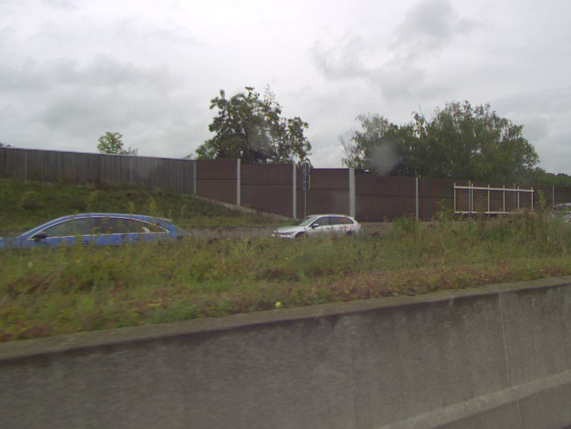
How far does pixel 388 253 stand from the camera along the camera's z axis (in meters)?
5.80

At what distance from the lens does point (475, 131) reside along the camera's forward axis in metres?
60.8

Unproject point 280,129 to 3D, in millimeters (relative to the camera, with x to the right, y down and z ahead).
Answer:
(-379, -7104, 38593)

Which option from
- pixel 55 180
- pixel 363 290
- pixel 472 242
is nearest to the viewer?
pixel 363 290

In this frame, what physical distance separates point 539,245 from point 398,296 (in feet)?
14.5

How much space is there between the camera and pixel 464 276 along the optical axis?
3.09 metres

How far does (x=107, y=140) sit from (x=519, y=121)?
4626 centimetres

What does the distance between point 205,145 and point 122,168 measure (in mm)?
16151

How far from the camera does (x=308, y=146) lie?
127 feet

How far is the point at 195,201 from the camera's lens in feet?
99.3

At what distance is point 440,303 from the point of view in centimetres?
271

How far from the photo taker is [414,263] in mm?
4843

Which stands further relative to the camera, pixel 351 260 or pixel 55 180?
pixel 55 180

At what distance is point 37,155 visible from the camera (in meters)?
27.2

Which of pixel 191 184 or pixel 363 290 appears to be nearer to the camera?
pixel 363 290

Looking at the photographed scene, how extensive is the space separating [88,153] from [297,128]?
17.0m

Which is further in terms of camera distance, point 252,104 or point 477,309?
point 252,104

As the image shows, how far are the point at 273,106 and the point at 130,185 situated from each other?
50.7 ft

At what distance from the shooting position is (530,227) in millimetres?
7459

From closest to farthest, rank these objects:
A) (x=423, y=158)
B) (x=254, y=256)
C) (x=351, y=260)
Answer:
(x=351, y=260) < (x=254, y=256) < (x=423, y=158)

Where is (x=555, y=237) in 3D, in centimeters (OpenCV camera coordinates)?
(396, 33, 643)

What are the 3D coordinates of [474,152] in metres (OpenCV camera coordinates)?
(26.27, -8.18, 60.89)

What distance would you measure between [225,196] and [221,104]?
11386 mm
